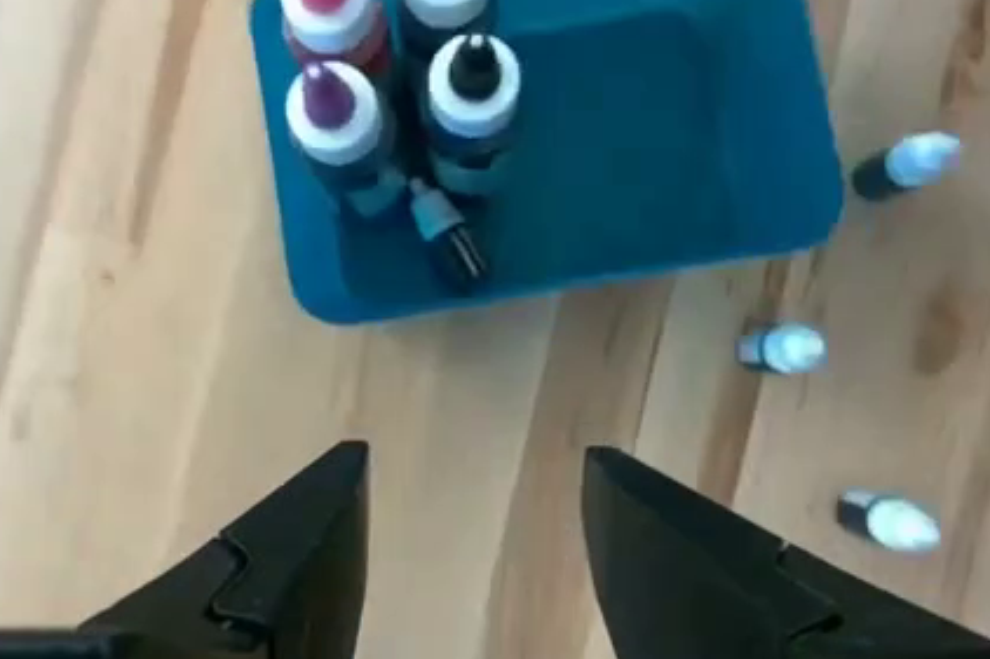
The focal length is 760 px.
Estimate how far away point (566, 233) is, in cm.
31.3
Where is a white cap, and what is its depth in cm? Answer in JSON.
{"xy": [923, 155], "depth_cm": 27.1}
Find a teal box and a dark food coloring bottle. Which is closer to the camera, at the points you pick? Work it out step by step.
Teal box: at (674, 170), depth ≈ 31.2 cm
Dark food coloring bottle: at (338, 120), depth ≈ 22.2 cm
Comparison: 22.2 < 31.2
Closer to the camera: dark food coloring bottle
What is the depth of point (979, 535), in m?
0.301
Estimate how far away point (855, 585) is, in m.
0.068
